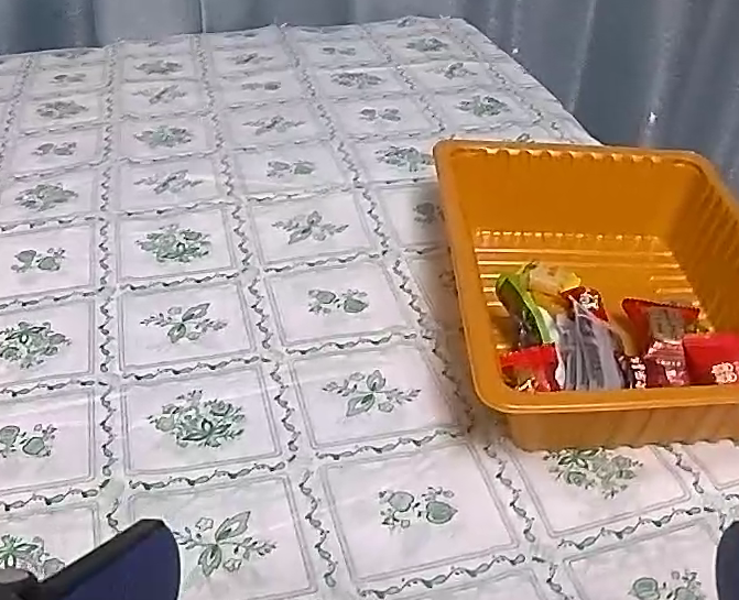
Operator: What depth would a depth sensor at the camera report for the surface at [458, 272], in centimetres?
Robot: 46.3
Operator: Estimate depth: the surface at [454, 40]. Measure in centimetres.
Robot: 92.9
Operator: How far does the surface at [571, 382] lie from the point of view of this shot, in centimetres?
Robot: 45.2
